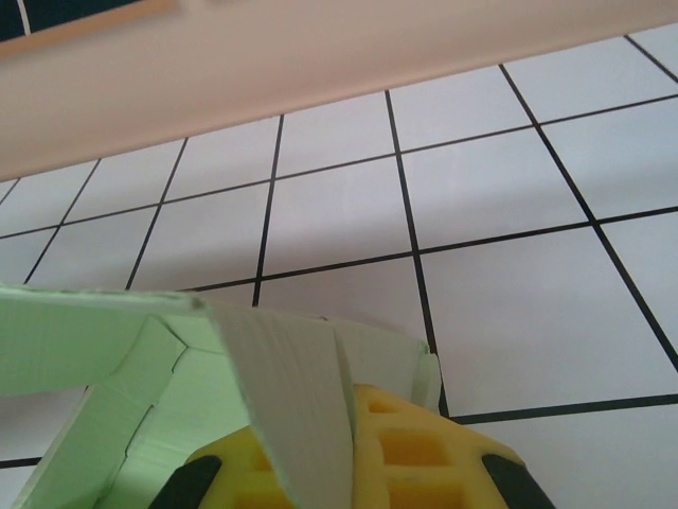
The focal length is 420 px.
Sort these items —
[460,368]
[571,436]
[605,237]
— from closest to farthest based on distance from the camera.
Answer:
[571,436] < [460,368] < [605,237]

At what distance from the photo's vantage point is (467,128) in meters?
0.315

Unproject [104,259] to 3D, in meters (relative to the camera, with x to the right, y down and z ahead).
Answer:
(-0.180, 0.000, 0.320)

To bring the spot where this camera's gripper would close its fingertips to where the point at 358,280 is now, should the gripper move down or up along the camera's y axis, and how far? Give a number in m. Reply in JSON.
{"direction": "up", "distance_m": 0.022}

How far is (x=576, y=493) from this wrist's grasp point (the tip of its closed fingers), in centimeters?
12.1

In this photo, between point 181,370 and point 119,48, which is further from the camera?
point 119,48

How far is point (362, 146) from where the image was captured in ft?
1.089

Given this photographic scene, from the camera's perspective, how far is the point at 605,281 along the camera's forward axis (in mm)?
208

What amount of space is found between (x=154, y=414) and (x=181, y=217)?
0.161 m

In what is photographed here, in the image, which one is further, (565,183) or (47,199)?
(47,199)

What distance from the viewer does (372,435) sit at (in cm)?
7.0

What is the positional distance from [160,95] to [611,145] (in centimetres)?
39.6

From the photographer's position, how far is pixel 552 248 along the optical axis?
0.750 ft

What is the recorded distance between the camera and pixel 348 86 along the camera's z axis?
40.4 centimetres

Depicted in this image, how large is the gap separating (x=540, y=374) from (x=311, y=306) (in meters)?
0.122

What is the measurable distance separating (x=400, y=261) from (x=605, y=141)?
160mm

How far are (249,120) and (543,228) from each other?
0.950ft

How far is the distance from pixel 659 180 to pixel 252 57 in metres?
0.338

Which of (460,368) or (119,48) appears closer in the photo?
(460,368)

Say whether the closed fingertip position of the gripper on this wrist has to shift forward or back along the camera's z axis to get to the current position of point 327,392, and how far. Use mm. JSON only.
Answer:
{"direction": "back", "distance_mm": 19}

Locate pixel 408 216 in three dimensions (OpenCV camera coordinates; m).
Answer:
(0.045, -0.027, 0.271)

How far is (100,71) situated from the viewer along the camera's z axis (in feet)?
1.314

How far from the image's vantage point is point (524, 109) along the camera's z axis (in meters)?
0.313

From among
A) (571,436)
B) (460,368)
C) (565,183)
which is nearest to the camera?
(571,436)

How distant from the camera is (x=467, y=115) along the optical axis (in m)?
0.326

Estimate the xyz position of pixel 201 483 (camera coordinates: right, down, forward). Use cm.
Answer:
(-1.9, 3.1, 5.8)

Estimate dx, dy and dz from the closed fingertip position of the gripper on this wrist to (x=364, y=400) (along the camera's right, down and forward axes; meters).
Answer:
(0.003, -0.006, -0.009)
